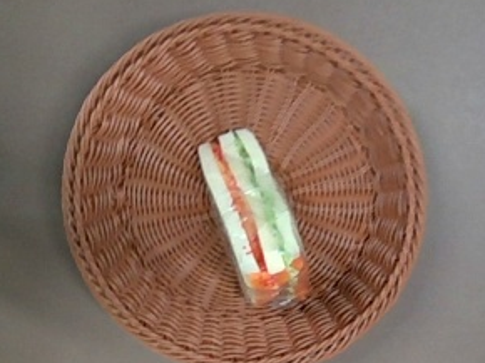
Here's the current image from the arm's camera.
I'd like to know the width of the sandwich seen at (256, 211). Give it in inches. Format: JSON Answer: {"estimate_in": 2.0}
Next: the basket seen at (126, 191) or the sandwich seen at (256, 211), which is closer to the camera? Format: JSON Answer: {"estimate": "sandwich"}
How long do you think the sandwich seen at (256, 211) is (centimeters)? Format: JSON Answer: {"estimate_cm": 14.4}
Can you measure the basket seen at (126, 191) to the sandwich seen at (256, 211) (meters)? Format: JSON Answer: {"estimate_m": 0.148}
